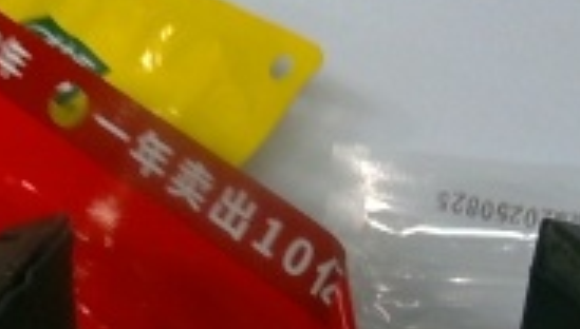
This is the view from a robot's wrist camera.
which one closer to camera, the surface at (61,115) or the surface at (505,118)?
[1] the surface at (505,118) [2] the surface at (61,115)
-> [2] the surface at (61,115)
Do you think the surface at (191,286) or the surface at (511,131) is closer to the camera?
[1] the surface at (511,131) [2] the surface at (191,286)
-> [2] the surface at (191,286)
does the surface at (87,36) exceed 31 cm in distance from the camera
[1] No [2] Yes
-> [1] No
